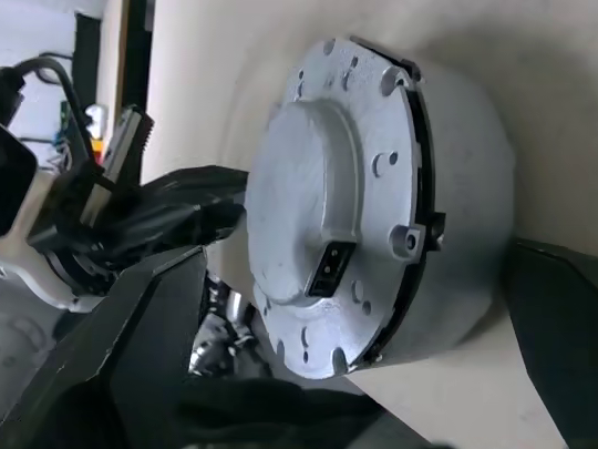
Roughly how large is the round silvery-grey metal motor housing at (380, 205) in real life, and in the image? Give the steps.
Physical size ≈ 7.5 cm
Edges: (327, 376), (425, 62)
Apparent size = sqrt((425 - 327)^2 + (376 - 62)^2) = 329 px
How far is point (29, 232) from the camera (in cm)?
17.8
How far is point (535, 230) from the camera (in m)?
0.100
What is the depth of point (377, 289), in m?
0.089
